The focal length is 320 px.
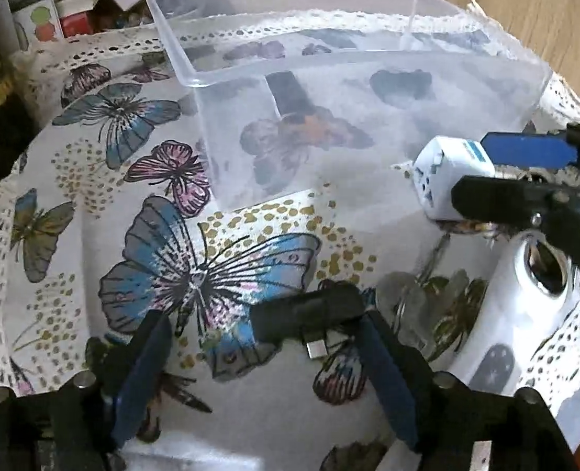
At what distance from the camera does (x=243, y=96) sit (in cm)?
9.8

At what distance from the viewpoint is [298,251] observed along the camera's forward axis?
0.141 metres

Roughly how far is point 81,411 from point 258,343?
7.0cm

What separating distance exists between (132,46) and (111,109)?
76mm

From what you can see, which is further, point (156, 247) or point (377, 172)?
point (377, 172)

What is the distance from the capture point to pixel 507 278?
10.6 centimetres

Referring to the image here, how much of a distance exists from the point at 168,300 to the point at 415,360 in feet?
0.311

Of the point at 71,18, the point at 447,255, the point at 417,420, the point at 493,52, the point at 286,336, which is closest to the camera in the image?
the point at 417,420

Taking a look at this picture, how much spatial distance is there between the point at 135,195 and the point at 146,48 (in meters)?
0.161

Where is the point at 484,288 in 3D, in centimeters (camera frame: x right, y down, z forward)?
(9.6, 2.6, 13.6)

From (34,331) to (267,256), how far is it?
0.110 meters

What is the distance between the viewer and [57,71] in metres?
0.187

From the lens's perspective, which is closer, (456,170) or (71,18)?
(456,170)

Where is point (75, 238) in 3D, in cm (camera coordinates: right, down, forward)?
(-10.4, 0.2, 13.2)

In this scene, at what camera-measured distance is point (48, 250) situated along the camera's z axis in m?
0.127

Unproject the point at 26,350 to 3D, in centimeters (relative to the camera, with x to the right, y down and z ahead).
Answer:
(-11.0, 5.0, 9.5)

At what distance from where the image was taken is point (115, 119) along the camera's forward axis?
18.1 cm

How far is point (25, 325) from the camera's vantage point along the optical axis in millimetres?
102

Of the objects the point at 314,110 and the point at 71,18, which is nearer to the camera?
the point at 314,110

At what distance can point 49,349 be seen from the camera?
0.096m

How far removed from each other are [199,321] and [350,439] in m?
0.073

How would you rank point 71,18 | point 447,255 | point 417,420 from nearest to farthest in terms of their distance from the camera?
point 417,420 → point 447,255 → point 71,18

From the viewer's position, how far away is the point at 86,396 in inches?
2.46
